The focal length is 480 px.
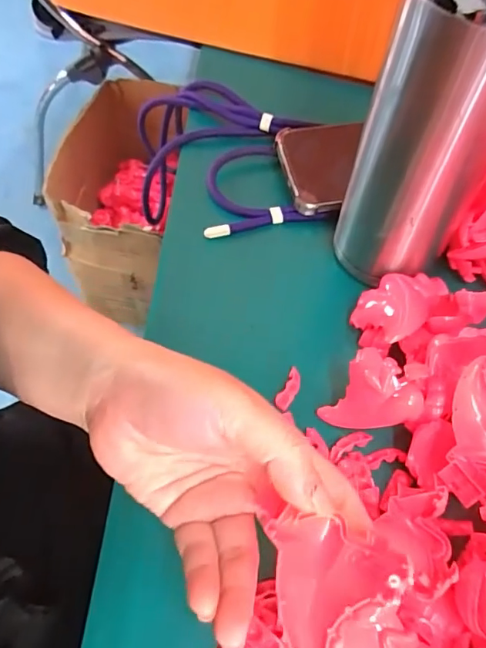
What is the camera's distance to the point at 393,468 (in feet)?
0.976

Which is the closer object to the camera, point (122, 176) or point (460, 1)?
point (460, 1)

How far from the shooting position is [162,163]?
1.502 feet

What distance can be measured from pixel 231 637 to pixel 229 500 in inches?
2.40

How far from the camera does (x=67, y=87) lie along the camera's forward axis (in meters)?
1.006

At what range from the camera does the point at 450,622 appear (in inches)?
9.50

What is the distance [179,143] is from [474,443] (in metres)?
0.342

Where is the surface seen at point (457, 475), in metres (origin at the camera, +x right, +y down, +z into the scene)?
(0.123, 0.088, 0.270)

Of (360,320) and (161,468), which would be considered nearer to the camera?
(161,468)

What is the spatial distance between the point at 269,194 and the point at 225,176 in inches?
1.69

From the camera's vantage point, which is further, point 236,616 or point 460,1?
point 460,1

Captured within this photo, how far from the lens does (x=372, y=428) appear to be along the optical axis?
0.990ft

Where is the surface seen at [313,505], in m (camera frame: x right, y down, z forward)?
(0.027, 0.070, 0.182)

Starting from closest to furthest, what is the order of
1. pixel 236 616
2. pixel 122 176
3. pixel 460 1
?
pixel 236 616, pixel 460 1, pixel 122 176

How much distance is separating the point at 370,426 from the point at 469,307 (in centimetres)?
9.4

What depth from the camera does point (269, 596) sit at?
25.2 centimetres

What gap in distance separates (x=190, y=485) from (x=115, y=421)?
0.047 m

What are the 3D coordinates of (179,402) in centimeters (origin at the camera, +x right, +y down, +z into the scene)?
(-2.7, 3.5, 20.8)

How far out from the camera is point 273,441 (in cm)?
18.8

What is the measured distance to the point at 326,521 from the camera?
211 millimetres

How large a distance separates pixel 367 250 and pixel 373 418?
0.126 meters

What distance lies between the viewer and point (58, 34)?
98.8 cm

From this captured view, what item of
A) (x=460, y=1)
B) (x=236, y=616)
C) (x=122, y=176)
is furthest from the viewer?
(x=122, y=176)
